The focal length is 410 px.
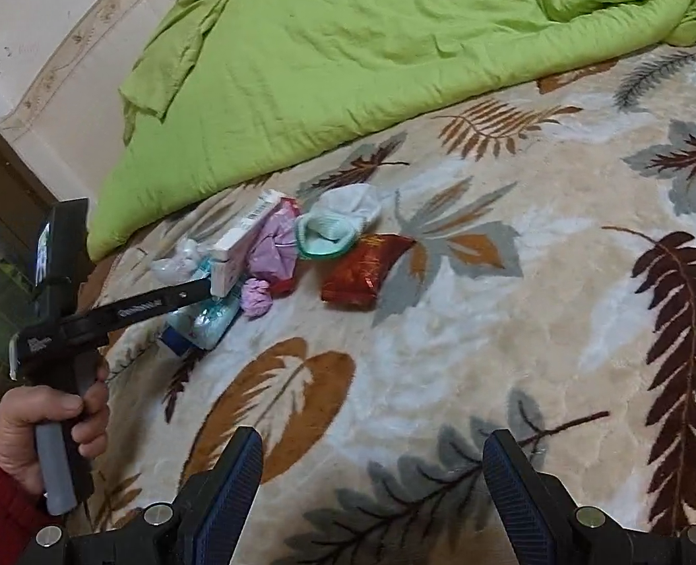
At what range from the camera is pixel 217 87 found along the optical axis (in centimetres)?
58.9

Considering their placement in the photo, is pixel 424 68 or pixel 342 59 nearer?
pixel 424 68

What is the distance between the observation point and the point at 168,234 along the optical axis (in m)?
0.614

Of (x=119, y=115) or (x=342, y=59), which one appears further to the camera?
(x=119, y=115)

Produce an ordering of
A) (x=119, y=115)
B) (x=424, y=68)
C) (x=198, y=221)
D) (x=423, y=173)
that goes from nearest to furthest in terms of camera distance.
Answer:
1. (x=423, y=173)
2. (x=424, y=68)
3. (x=198, y=221)
4. (x=119, y=115)

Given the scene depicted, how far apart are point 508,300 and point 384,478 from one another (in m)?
0.129

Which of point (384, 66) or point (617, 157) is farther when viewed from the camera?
point (384, 66)

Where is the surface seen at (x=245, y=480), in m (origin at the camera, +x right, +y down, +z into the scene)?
(-0.028, 0.053, 0.098)

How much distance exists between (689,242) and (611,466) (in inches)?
6.14

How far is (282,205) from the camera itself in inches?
14.22

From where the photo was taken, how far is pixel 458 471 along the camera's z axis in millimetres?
174

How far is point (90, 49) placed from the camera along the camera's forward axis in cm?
80.7

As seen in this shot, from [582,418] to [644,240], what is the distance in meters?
0.131

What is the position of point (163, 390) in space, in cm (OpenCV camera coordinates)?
(-17.6, 9.8, 34.7)

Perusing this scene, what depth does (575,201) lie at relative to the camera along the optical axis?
0.263 meters

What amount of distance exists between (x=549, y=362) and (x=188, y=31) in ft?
2.500

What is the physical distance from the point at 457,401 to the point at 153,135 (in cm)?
68.4

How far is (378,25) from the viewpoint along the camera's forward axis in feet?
1.702

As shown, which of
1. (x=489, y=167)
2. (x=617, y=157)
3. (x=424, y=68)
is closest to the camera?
(x=617, y=157)

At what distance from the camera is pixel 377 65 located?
1.745 ft

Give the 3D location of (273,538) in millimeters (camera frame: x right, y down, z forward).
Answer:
(-45, 144, 194)

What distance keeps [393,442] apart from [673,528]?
0.494 ft

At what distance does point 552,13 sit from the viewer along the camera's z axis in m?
0.450
